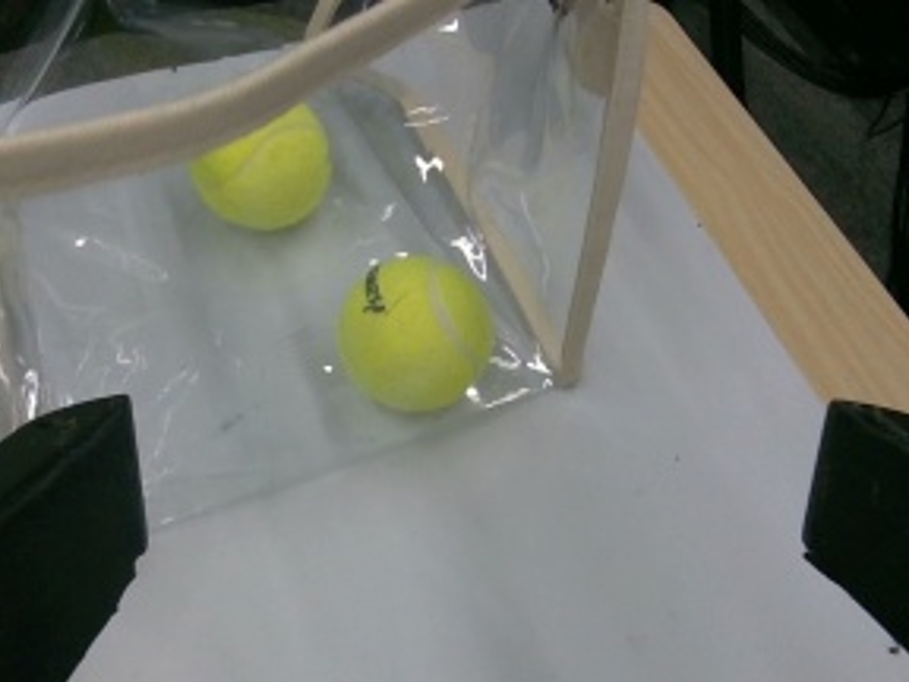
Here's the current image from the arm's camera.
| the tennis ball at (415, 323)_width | 2.4 in |
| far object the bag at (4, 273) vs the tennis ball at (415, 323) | the bag |
